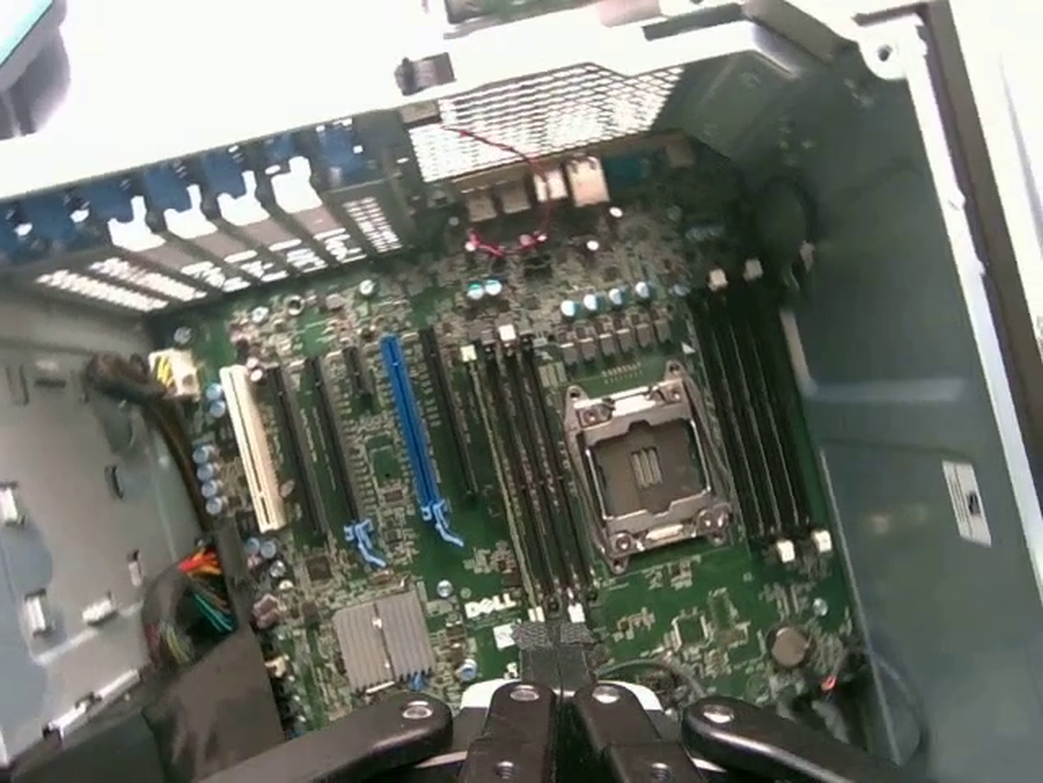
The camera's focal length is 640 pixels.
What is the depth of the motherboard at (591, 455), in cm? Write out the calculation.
Actual size ≈ 30.8 cm
Edges: (243, 545), (797, 403)
Size in pixels = sqrt((797 - 243)^2 + (545 - 403)^2) = 572 px
Distance = focal length * actual size / size in pixels = 640 * 30.8 / 572 = 34.5 cm
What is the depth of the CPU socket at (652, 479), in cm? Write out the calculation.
Actual size ≈ 8.5 cm
Edges: (628, 391), (670, 543)
Size in pixels = sqrt((670 - 628)^2 + (543 - 391)^2) = 158 px
Distance = focal length * actual size / size in pixels = 640 * 8.5 / 158 = 34.4 cm
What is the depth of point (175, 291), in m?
0.310
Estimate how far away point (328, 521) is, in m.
0.343
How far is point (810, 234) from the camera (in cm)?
30.6
